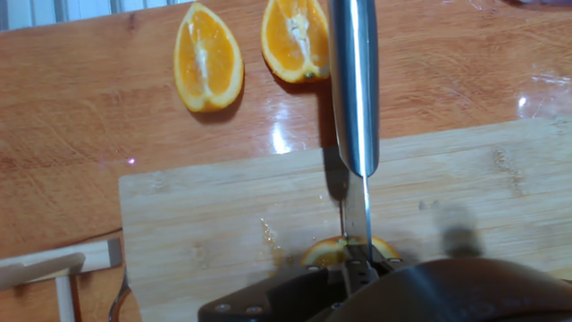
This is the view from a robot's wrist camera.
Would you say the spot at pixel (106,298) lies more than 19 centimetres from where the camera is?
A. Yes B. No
A
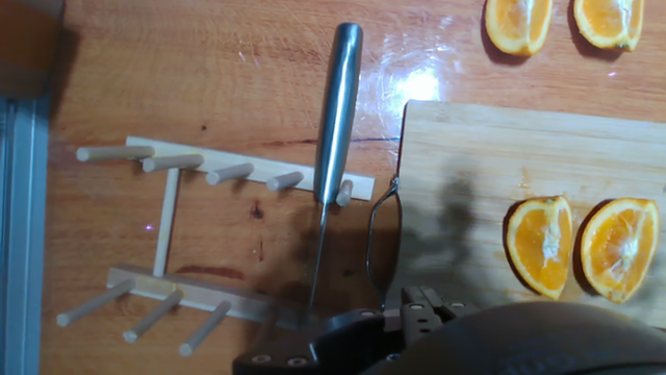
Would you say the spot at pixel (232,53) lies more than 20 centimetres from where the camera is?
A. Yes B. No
A
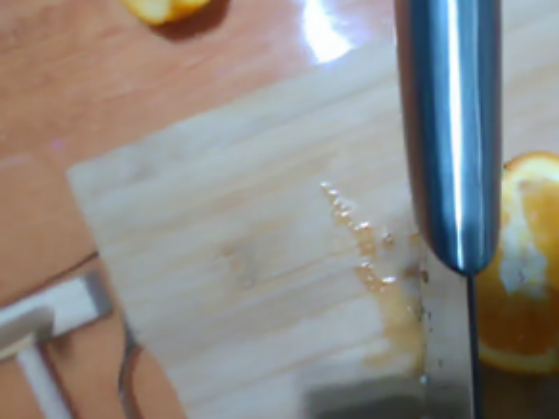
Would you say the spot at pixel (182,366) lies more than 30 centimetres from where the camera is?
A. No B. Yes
B
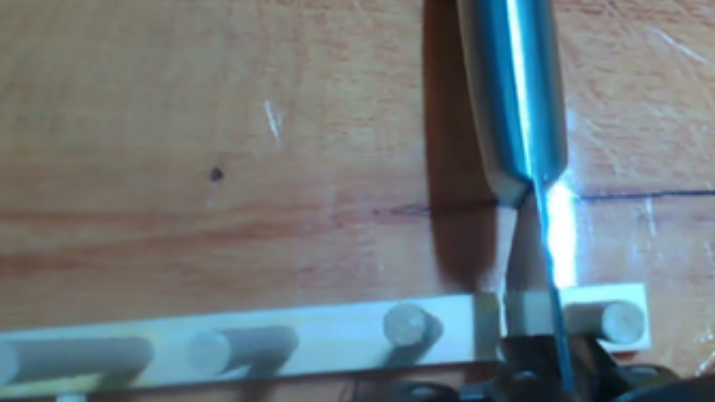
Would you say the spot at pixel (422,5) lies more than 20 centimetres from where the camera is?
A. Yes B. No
A
